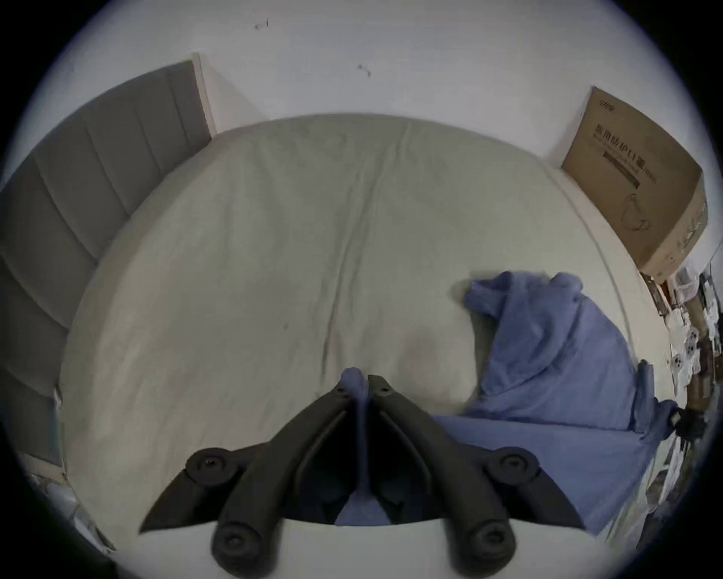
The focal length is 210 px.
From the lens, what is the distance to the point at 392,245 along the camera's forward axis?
0.731 feet

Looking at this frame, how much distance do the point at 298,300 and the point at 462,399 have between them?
163 millimetres

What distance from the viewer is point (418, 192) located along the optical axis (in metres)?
0.282

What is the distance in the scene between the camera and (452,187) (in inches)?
11.83

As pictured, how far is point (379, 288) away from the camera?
0.194 m

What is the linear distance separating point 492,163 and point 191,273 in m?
0.623

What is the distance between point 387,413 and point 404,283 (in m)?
0.138

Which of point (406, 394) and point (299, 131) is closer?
point (406, 394)

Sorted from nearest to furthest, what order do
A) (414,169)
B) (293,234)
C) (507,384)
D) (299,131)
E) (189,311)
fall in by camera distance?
(507,384) < (189,311) < (293,234) < (414,169) < (299,131)

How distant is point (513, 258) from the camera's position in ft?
0.736

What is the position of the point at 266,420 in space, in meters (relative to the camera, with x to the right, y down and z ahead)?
(-0.071, 0.097, 0.131)

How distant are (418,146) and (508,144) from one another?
52.0cm

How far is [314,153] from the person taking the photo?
352 mm

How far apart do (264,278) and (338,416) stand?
0.161 m

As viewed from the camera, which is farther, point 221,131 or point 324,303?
point 221,131

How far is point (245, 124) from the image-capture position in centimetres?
57.3

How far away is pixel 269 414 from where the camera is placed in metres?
0.134

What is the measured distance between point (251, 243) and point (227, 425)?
0.187m

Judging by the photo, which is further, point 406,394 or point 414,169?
point 414,169

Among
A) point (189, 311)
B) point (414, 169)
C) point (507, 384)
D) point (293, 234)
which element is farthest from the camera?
point (414, 169)

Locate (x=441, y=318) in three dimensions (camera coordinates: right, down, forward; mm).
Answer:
(70, 25, 180)

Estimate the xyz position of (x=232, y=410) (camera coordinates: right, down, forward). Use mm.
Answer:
(-102, 94, 131)

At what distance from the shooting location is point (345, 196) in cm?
26.8
